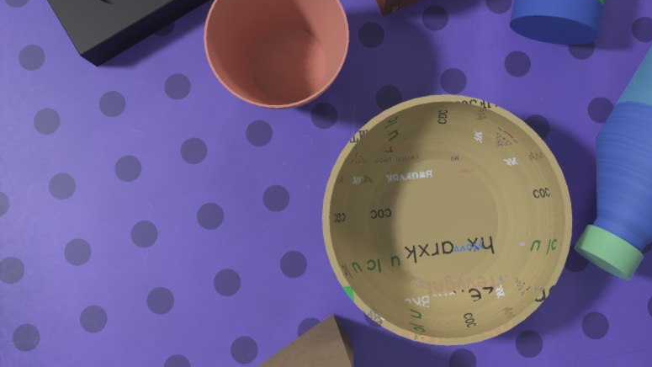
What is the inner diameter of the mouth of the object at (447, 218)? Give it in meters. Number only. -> 0.112
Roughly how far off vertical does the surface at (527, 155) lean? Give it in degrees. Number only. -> 20
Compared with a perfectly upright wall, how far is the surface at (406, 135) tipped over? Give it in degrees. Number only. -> 37
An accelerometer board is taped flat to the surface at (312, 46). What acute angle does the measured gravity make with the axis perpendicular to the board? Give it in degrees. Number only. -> 0
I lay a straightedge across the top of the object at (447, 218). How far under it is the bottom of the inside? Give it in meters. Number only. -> 0.042
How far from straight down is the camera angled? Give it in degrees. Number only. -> 5
